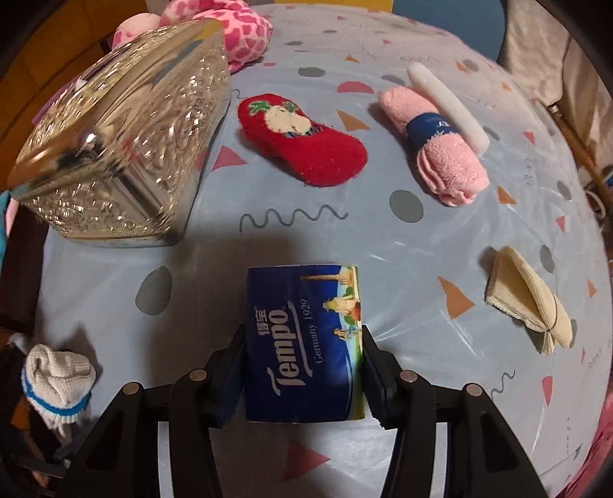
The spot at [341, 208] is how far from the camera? Seen from the camera, the spot at [341, 208] lies at a depth of 14.7 cm.
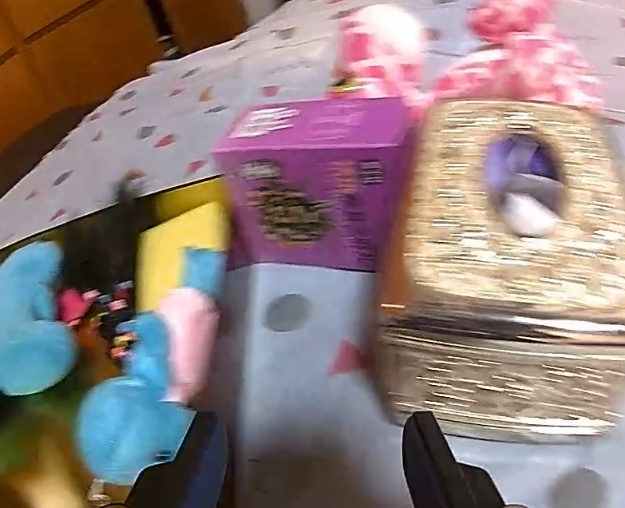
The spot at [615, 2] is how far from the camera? Seen from the camera, the spot at [615, 2] lies at a depth of 56.0 cm.
